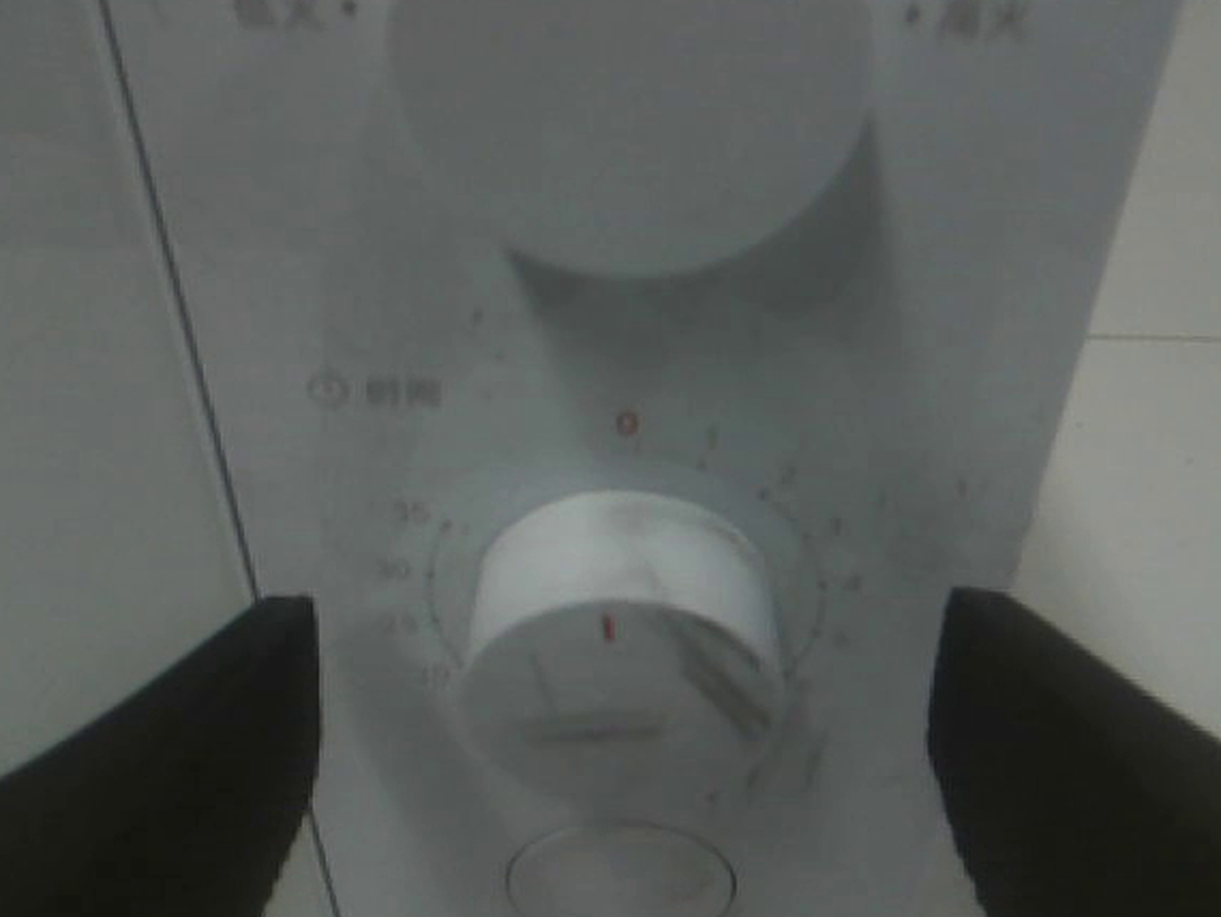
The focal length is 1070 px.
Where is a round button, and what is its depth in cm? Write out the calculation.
Location: (617, 890)
Edge pixels: (506, 883), (733, 883)
Size in the image = 733 - 506 = 227 px
Physical size: about 3.5 cm
Depth = focal length * physical size / size in the image = 1070 * 3.5 / 227 = 16.5 cm
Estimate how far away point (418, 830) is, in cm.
16.1
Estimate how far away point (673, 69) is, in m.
0.079
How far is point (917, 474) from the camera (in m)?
0.121
